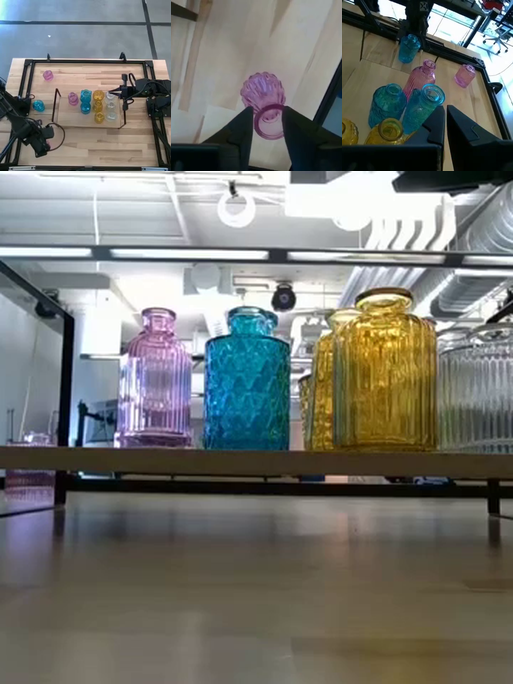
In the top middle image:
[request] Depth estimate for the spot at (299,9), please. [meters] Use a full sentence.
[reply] The spot at (299,9) lies at roughly 0.223 m from the camera.
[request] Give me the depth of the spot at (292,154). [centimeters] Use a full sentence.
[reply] The spot at (292,154) has a depth from the camera of 8.4 cm.
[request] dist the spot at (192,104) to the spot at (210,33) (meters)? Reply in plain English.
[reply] Straight-line distance, the spot at (192,104) to the spot at (210,33): 0.114 m.
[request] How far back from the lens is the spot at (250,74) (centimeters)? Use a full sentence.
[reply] Seen from the camera, the spot at (250,74) lies at a depth of 24.3 cm.
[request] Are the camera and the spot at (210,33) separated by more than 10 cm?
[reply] yes
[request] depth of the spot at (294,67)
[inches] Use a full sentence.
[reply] Seen from the camera, the spot at (294,67) lies at a depth of 9.8 in.
